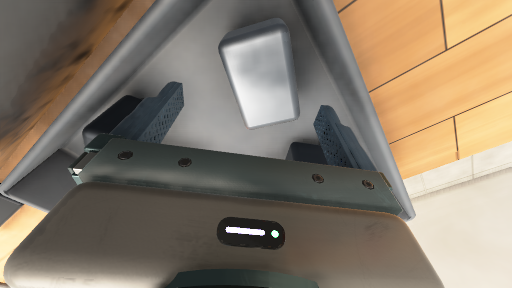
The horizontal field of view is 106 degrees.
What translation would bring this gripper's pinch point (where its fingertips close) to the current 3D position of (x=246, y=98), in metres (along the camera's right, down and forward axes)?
(-0.006, -0.010, 0.021)

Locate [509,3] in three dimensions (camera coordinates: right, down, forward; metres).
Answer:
(0.237, -0.132, 0.182)

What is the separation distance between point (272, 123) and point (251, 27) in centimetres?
8.8

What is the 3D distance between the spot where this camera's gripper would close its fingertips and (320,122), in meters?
0.057

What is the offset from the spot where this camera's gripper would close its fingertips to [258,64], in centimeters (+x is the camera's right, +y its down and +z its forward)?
(0.5, -3.4, 0.2)

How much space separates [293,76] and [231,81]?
0.055 metres

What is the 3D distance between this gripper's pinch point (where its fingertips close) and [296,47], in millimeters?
89

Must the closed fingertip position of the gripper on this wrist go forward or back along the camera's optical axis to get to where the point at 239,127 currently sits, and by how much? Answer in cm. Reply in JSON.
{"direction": "forward", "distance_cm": 10.1}

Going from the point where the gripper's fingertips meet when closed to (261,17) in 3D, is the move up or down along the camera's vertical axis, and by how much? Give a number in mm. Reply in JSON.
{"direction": "up", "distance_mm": 87}

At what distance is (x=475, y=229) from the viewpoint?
1.253 metres

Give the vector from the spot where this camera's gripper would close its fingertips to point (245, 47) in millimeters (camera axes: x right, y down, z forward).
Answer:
(-5, -44, -6)

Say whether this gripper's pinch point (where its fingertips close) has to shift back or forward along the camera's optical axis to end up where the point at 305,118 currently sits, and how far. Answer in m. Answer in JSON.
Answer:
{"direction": "forward", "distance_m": 0.092}

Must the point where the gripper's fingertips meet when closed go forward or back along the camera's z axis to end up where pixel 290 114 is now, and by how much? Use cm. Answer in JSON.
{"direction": "forward", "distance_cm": 3.1}

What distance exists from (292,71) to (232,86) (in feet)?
0.179

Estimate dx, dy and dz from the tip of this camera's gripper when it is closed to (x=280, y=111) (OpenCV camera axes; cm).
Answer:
(2.7, 0.1, 2.9)

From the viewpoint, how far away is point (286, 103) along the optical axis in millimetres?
184

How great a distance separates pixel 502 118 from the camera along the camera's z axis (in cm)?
25.9

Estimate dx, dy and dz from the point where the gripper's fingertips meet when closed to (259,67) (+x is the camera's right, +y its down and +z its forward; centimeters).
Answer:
(0.6, -3.2, 0.3)

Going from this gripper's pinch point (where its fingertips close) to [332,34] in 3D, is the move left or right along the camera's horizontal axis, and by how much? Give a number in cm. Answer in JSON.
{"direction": "right", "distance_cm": 5.1}

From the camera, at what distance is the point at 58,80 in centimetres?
19.9
